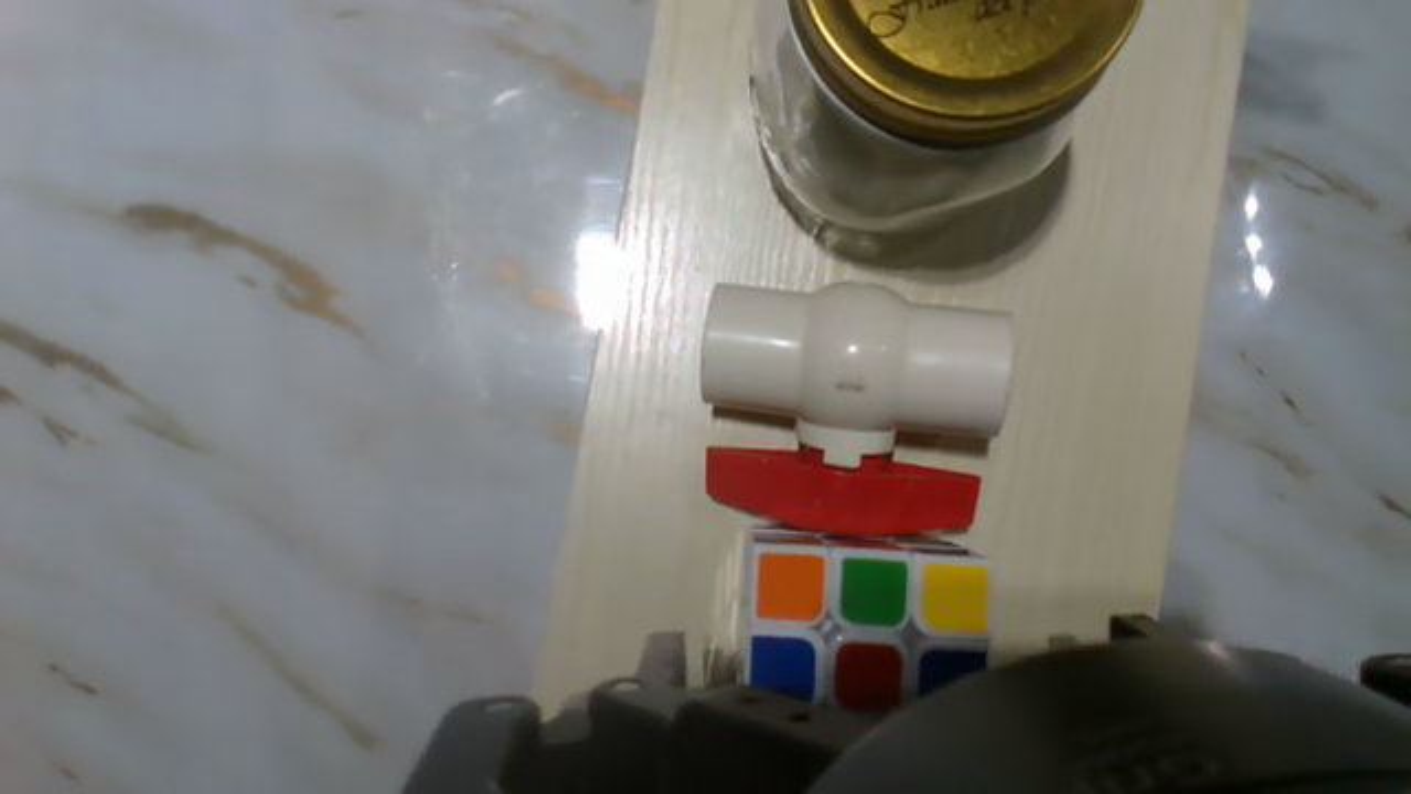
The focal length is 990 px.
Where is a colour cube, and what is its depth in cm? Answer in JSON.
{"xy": [869, 607], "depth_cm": 22.3}
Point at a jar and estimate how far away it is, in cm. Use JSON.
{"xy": [918, 91], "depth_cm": 19.4}
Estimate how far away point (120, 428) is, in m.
0.407
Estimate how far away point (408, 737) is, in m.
0.402
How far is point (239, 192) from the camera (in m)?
0.414
